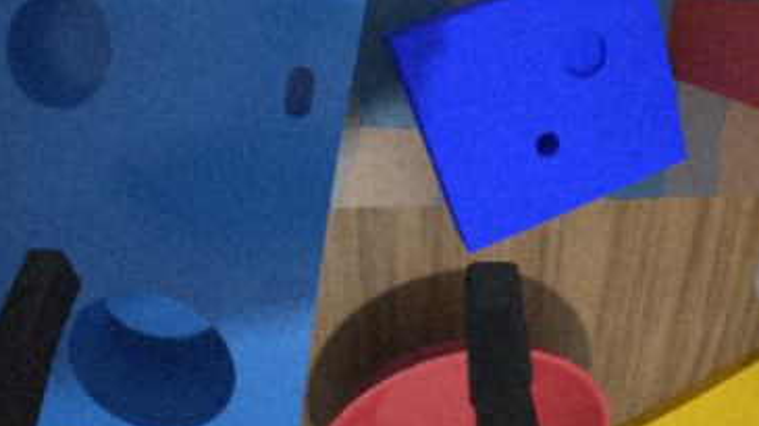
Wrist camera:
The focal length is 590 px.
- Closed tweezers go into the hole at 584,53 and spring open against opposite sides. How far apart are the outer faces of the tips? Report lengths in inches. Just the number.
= 0.7
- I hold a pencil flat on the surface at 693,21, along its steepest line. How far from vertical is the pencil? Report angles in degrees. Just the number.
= 0
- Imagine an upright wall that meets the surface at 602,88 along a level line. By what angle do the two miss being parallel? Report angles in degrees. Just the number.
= 89
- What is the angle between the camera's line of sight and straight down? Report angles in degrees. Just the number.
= 24
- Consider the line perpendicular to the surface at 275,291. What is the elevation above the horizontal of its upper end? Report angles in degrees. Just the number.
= 90
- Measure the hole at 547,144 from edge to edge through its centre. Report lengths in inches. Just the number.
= 0.3
